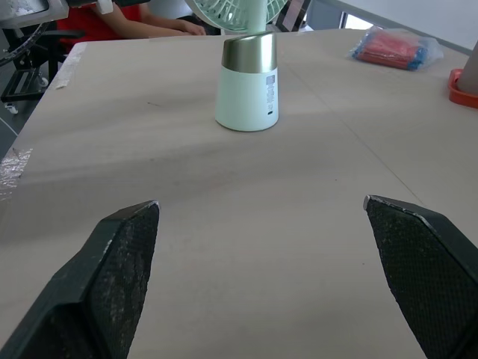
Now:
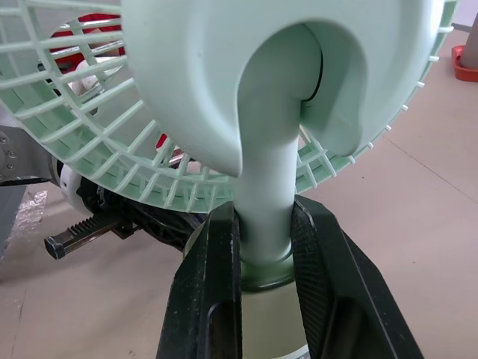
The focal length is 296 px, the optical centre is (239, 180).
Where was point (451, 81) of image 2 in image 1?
[443, 100]
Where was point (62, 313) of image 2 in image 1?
[24, 265]
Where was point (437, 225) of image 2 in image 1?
hidden
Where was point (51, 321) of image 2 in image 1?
[12, 271]
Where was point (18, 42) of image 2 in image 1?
out of view
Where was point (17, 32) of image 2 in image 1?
out of view
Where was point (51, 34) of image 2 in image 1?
out of view
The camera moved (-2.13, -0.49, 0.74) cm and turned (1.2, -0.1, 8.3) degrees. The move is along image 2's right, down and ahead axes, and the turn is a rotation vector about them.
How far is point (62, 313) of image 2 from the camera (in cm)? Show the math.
In image 1: (24, 265)
Lens distortion: small
With the camera's turn undone = (24, 265) rotated by (-1.2, 0.1, -8.3) degrees = (38, 302)
Parallax in x = 38 - 62 = -24 px
Pixels from centre = 38 - 239 = -201 px
Depth = (focal length * move right - pixels from centre * move ahead) / parallax = (296 * (-2.13) - (-201) * 0.74) / (-24) = (-630.48 - (-148.74)) / (-24) = -481.74 / (-24) = 20.1 cm
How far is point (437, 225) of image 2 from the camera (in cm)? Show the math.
In image 1: hidden, so can't triangulate
Estimated depth ~ 22.6 cm
